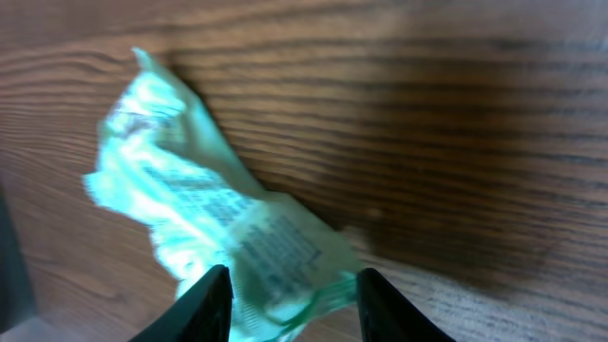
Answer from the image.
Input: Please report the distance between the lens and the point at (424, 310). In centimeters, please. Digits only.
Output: 10.5
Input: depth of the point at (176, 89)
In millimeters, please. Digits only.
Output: 119
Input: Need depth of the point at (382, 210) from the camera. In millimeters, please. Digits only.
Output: 103
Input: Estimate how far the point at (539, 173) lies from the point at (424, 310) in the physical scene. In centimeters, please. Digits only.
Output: 5.7
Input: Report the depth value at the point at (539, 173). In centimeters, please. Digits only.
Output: 8.0
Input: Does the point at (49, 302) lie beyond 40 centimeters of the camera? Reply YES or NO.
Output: NO.
